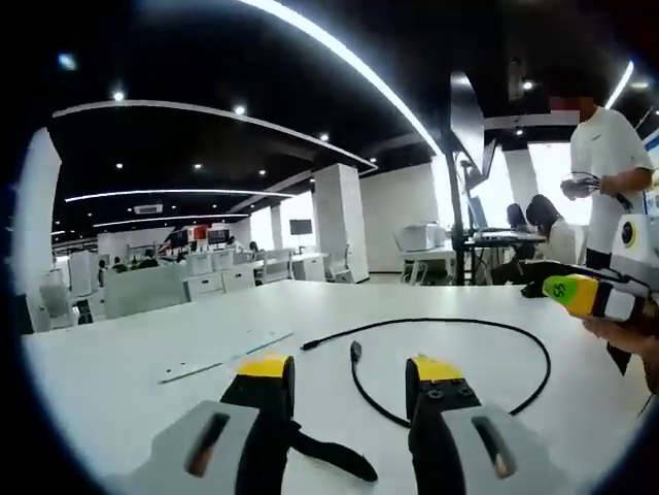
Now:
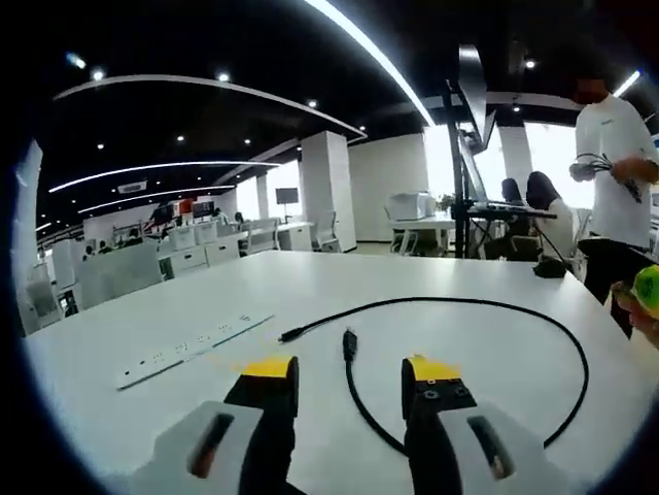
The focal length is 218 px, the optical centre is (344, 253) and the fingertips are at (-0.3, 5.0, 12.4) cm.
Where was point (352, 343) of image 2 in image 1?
[357, 350]
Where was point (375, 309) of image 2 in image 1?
[380, 328]
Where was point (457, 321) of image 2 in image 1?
[453, 338]
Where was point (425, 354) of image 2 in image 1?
[428, 355]
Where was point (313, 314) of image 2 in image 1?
[327, 331]
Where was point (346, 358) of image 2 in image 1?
[352, 361]
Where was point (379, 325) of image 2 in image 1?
[384, 340]
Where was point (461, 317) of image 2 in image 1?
[457, 334]
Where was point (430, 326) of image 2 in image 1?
[429, 342]
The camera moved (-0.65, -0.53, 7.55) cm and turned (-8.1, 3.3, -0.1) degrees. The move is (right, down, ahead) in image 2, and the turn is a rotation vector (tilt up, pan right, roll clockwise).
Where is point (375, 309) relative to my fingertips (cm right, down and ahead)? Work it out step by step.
In image 1: (380, 328)
Lens distortion: too large to triangulate
Depth ≈ 33.9 cm
Right of the camera ≈ 4.9 cm
Down from the camera ≈ 9.1 cm
Offset = (right, down, depth) − fingertips = (4.9, 9.1, 33.9) − (-0.3, 5.0, 12.4) = (5.2, 4.1, 21.5) cm
Would the fingertips close on that exact spot? no
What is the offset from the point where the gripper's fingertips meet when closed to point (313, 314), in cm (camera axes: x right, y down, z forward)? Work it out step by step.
In image 1: (327, 331)
Lens distortion: too large to triangulate
Depth ≈ 34.4 cm
Right of the camera ≈ -5.1 cm
Down from the camera ≈ 9.9 cm
Offset = (right, down, depth) − fingertips = (-5.1, 9.9, 34.4) − (-0.3, 5.0, 12.4) = (-4.8, 4.9, 22.0) cm
Would the fingertips close on that exact spot? no
